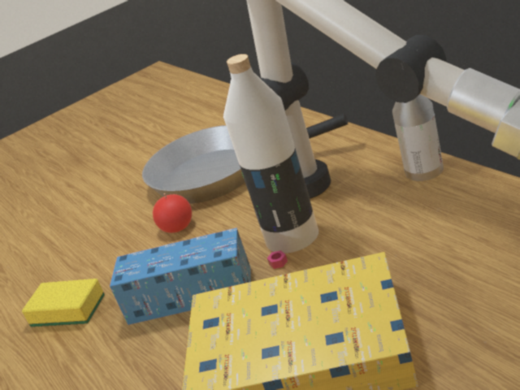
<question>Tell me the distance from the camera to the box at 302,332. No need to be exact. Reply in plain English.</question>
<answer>About 93 centimeters from the camera.</answer>
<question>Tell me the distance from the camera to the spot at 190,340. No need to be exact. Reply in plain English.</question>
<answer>About 98 centimeters from the camera.</answer>
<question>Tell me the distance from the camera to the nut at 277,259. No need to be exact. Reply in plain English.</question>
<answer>About 115 centimeters from the camera.</answer>
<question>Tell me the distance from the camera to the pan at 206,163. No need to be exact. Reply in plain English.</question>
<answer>About 151 centimeters from the camera.</answer>
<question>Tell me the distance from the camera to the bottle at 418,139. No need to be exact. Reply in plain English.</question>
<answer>About 121 centimeters from the camera.</answer>
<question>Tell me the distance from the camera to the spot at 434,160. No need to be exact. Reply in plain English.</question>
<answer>About 124 centimeters from the camera.</answer>
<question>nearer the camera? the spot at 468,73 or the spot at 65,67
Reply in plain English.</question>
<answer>That's the spot at 468,73.</answer>
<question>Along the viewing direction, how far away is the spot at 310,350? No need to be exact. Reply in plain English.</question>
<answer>90 centimeters or so.</answer>
